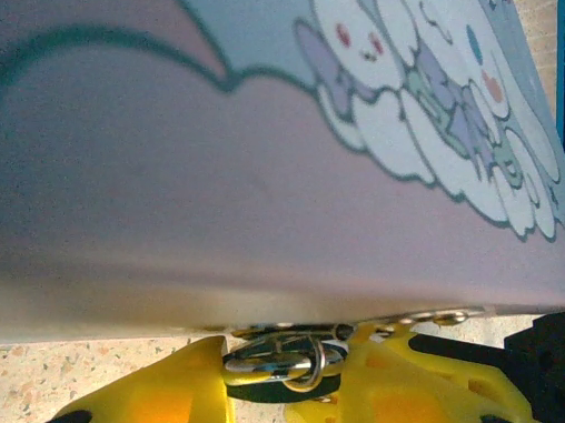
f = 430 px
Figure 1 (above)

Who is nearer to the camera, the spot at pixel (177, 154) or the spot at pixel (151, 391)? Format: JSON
{"result": "spot at pixel (177, 154)"}

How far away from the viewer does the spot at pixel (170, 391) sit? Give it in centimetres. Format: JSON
{"result_cm": 7.0}

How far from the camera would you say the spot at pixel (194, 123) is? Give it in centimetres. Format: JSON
{"result_cm": 3.8}

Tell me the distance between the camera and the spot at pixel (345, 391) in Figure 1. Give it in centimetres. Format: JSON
{"result_cm": 6.9}

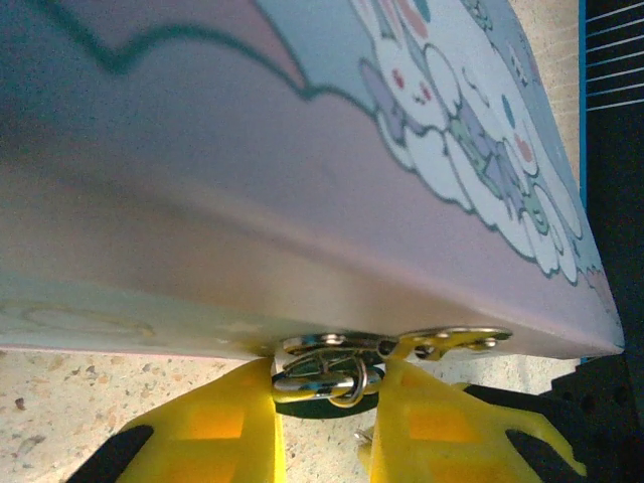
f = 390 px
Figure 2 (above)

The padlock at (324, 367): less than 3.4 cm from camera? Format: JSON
{"result": false}

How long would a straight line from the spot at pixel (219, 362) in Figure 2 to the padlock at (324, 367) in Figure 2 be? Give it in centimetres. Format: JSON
{"result_cm": 8.2}

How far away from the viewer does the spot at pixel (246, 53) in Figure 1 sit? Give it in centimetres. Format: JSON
{"result_cm": 4.4}

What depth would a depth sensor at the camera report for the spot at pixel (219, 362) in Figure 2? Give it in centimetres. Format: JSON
{"result_cm": 14.6}

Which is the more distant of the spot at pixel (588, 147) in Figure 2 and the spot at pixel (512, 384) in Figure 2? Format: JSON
{"result": "spot at pixel (588, 147) in Figure 2"}

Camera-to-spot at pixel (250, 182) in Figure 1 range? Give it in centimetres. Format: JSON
{"result_cm": 4.1}

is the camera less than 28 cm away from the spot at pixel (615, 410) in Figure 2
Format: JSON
{"result": true}

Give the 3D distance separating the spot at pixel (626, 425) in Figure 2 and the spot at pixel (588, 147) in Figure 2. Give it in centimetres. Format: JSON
{"result_cm": 50.1}

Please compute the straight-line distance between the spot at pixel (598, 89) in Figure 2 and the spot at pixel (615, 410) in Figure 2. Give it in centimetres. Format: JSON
{"result_cm": 51.3}

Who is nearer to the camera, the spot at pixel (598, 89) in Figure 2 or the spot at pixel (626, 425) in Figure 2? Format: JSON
{"result": "spot at pixel (626, 425) in Figure 2"}

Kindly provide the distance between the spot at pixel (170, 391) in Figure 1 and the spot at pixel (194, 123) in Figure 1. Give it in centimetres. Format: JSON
{"result_cm": 5.0}

